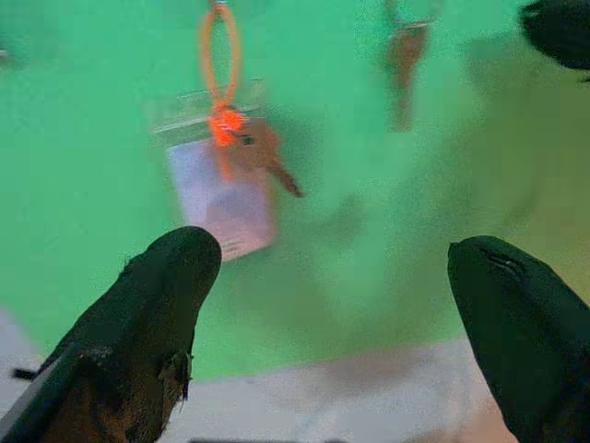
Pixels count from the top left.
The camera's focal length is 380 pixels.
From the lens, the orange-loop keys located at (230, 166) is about 185 mm away.
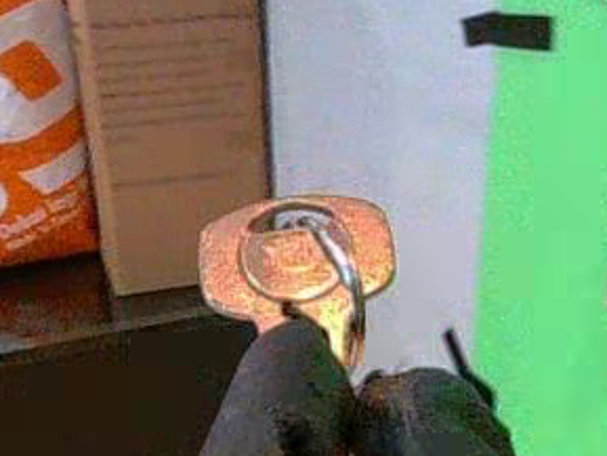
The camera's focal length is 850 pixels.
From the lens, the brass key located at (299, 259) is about 118 mm away.
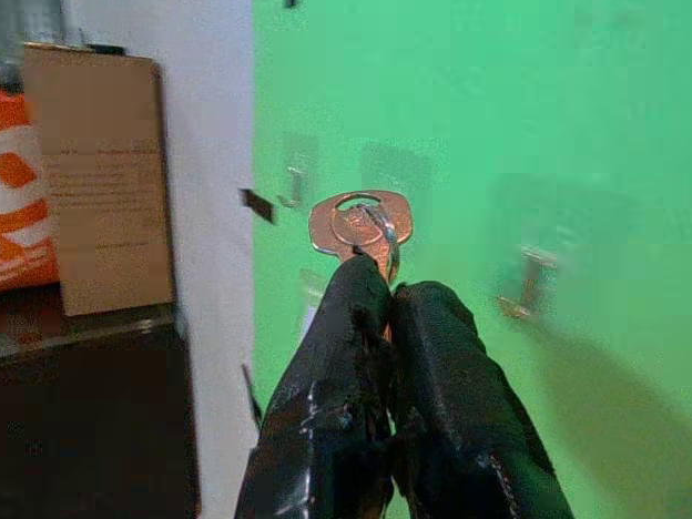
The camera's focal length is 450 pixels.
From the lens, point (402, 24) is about 205 mm away.
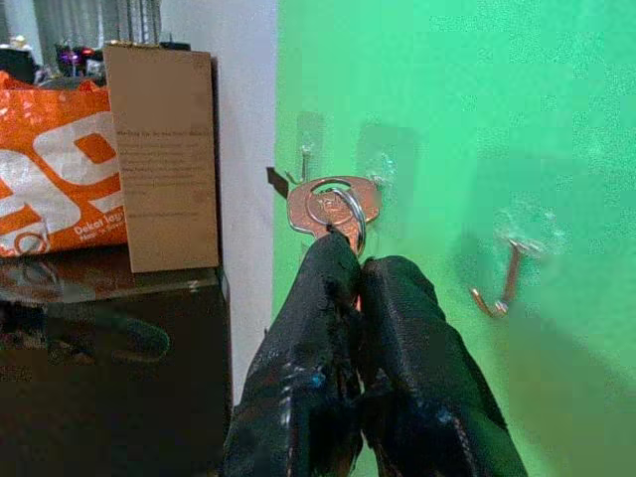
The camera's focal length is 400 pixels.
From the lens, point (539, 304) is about 123 mm away.
